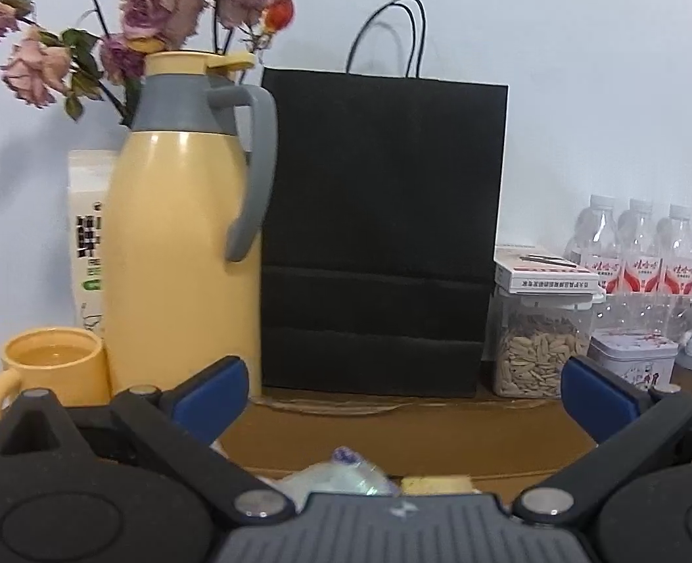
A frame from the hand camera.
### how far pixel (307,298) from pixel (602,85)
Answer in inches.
18.3

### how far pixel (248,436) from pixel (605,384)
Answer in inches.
11.3

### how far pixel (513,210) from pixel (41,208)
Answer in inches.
25.9

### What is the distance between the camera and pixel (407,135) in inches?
18.5

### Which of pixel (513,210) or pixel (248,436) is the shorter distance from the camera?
pixel (248,436)

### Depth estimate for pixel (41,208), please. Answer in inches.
24.1

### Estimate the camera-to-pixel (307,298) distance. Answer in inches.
19.9

